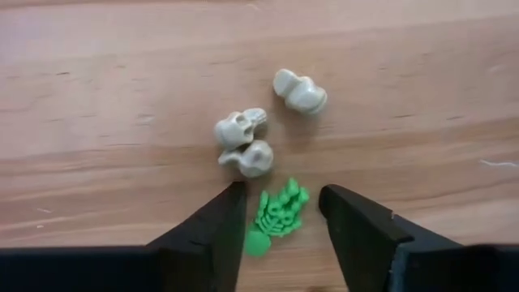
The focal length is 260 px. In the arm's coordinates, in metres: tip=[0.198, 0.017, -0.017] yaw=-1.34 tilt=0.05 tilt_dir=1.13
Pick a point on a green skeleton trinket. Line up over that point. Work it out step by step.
Green skeleton trinket: pixel (277, 214)
Spot straight below the gripper: (289, 190)
Offset right in the picture ≈ -0.005 m
Offset up in the picture ≈ -0.005 m
Picture right, in the arm's axes = (cos(yaw), sin(yaw)) = (cos(-1.34), sin(-1.34)) = (0.229, -0.973)
Picture up, in the arm's axes = (-sin(yaw), cos(yaw)) = (0.973, 0.229)
Move = offset right × picture right + offset up × picture up = -0.005 × (0.229, -0.973) + (-0.005) × (0.973, 0.229) = (-0.006, 0.004) m
New position = tip + move = (0.198, 0.017) + (-0.006, 0.004) = (0.192, 0.021) m
Length of the move = √((-0.006)² + 0.004²) = 0.007 m
Already lined up (within 0.02 m)? 0.007 < 0.02, so yes
